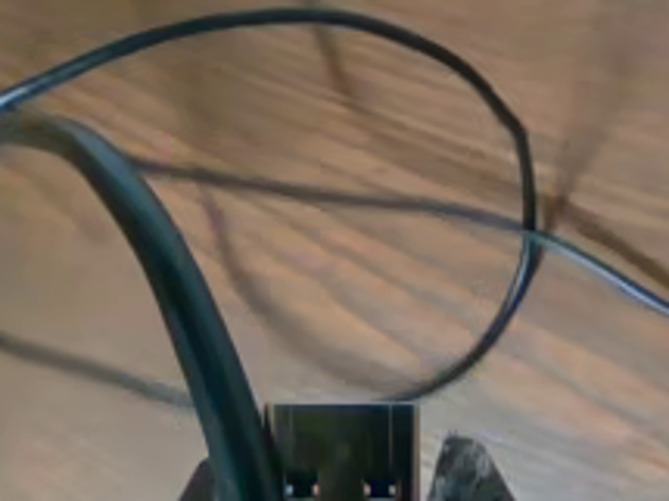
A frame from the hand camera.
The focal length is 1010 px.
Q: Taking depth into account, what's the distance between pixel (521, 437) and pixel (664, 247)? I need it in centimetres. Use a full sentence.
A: Pixel (521, 437) and pixel (664, 247) are 8.2 cm apart.
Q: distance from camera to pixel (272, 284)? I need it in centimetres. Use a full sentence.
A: Looking through the camera, pixel (272, 284) is about 40.2 cm away.
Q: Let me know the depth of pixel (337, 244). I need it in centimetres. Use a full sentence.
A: The distance between the lens and pixel (337, 244) is 39.4 cm.
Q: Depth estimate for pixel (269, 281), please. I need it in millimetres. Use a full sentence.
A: From the viewpoint of this photo, pixel (269, 281) is 403 mm away.
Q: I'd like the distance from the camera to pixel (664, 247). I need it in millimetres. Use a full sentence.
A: From the viewpoint of this photo, pixel (664, 247) is 347 mm away.
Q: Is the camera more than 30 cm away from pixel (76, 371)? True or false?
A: True.
